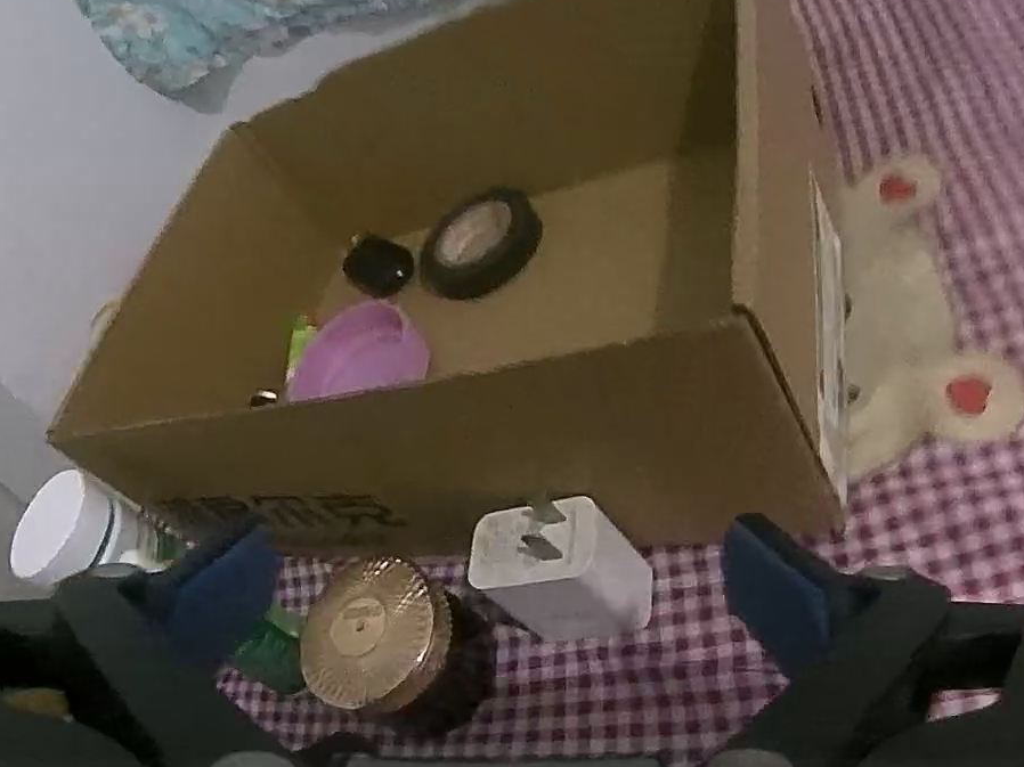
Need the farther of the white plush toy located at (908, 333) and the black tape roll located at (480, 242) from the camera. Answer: black tape roll
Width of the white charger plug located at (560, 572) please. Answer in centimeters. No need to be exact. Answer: 6
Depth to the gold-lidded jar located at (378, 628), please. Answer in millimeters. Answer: 266
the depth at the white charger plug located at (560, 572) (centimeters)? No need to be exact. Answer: 24
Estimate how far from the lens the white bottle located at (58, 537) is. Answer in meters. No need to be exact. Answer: 0.29
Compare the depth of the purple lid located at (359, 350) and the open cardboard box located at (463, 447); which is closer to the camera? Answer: open cardboard box
